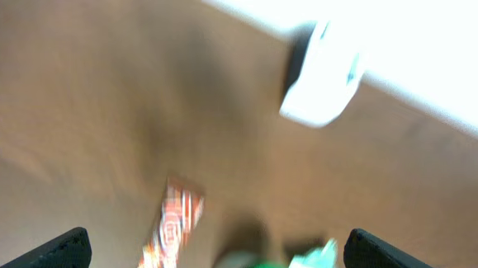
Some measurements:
Tell me the along-axis distance from the gripper's tips to the red-orange snack packet. Reply in plain English.
8.1 inches more.
